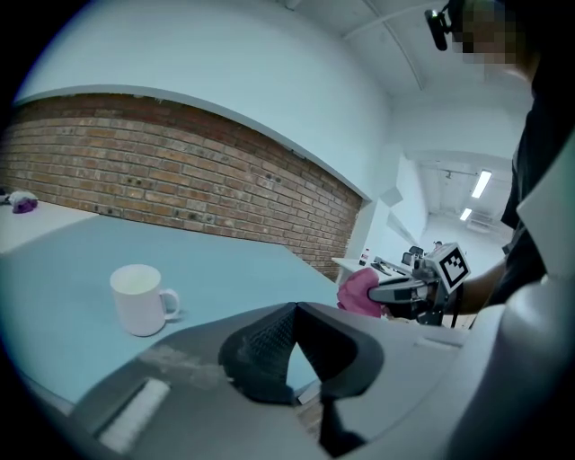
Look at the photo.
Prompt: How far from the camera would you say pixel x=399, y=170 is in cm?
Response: 106.4

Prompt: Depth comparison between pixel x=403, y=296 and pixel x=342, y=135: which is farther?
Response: pixel x=342, y=135

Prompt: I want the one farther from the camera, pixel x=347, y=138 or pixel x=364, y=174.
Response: pixel x=364, y=174

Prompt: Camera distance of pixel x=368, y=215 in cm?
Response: 130.6

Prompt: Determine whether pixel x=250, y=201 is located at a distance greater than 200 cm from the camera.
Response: No

